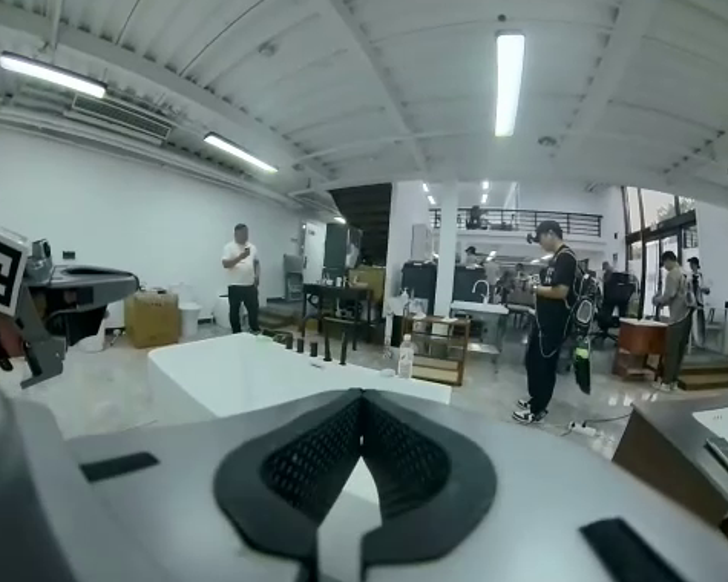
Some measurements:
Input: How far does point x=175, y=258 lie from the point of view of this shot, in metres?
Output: 2.988 m
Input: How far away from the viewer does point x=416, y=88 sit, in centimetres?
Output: 162.1 cm
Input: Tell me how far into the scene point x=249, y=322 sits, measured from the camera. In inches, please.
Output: 121.4 in
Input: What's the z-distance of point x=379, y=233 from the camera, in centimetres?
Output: 405.6 cm
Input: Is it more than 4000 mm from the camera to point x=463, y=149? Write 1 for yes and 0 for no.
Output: 0
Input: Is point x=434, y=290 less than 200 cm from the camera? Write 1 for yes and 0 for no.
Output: 0
